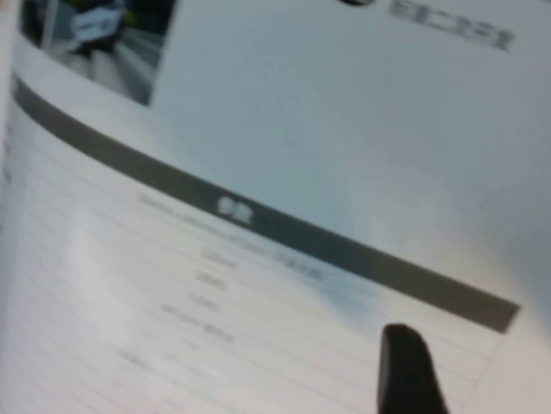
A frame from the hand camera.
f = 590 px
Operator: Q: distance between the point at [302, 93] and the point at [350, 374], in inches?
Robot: 2.8 inches
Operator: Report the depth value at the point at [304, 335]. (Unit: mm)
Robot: 150 millimetres
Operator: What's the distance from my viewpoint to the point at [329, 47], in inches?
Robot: 5.2 inches
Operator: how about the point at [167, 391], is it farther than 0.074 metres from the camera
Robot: Yep
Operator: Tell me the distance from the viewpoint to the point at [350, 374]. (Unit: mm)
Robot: 148 millimetres
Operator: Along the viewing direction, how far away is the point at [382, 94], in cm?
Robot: 13.0 centimetres
